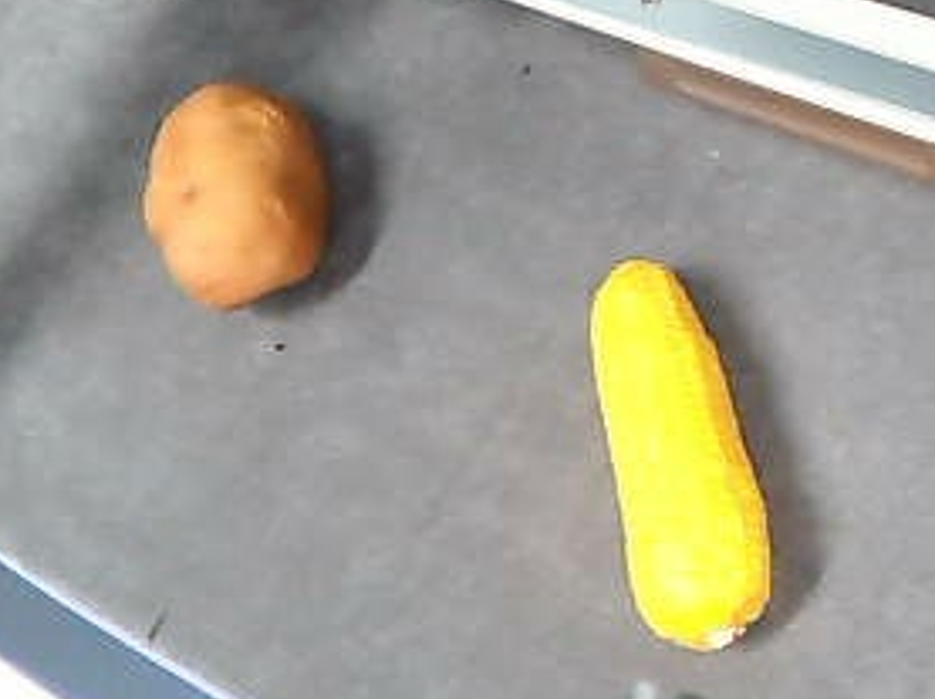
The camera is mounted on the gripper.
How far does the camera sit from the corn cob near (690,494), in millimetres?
around 452 millimetres
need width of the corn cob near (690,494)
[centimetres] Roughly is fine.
around 4 centimetres
